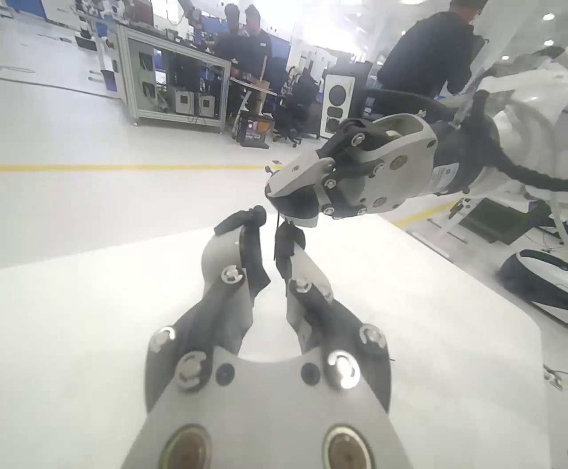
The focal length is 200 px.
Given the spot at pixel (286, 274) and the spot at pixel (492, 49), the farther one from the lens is the spot at pixel (492, 49).
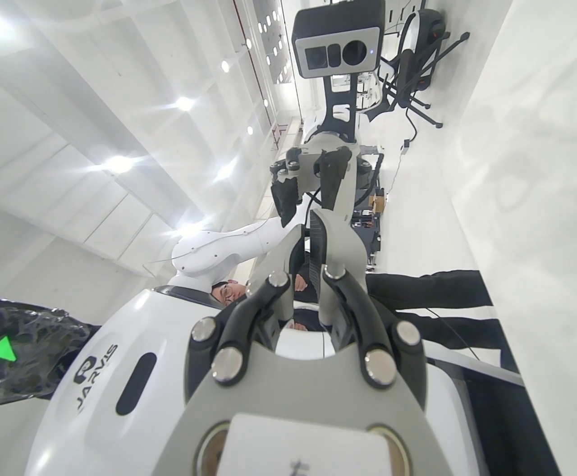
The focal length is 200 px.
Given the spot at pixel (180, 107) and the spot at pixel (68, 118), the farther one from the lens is the spot at pixel (180, 107).
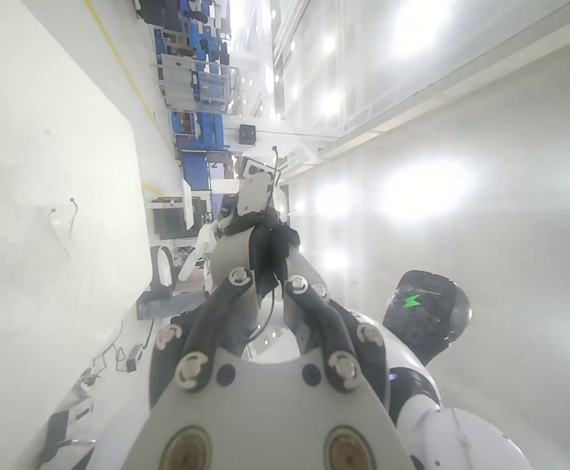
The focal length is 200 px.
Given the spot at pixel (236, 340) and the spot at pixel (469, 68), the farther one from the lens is the spot at pixel (469, 68).
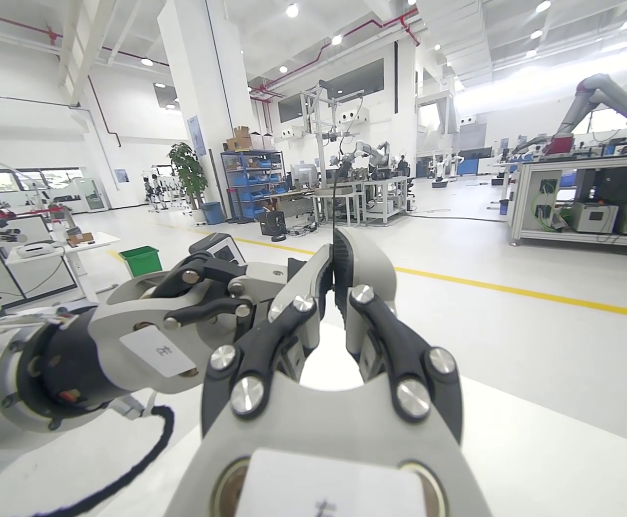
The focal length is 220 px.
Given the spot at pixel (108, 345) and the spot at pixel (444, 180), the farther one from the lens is the spot at pixel (444, 180).
